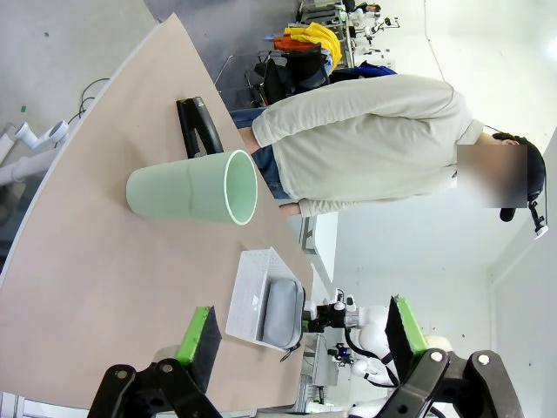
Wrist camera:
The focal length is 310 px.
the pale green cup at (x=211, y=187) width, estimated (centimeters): 6.9
